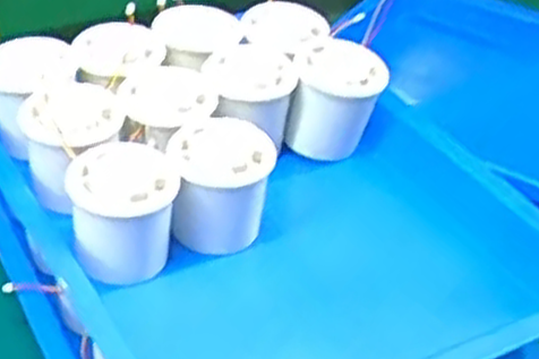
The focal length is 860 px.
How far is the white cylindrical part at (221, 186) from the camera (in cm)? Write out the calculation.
Opposite edges: (221, 116), (221, 256)
Physical size ≈ 7.7 cm
Apparent size = 256 − 116 = 140 px
Distance = focal length × physical size ÷ apparent size = 860 × 7.7 ÷ 140 = 47.3 cm
